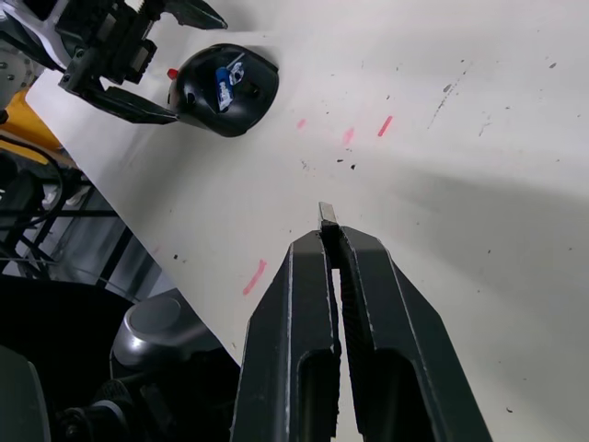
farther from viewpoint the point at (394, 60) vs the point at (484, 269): point at (394, 60)
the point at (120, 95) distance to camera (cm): 24.7
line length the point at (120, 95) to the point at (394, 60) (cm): 18.3
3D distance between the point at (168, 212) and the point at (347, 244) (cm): 20.1
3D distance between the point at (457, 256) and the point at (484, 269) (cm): 1.0
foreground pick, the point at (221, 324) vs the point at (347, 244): point at (347, 244)
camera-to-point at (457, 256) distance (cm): 13.4
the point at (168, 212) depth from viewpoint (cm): 25.7
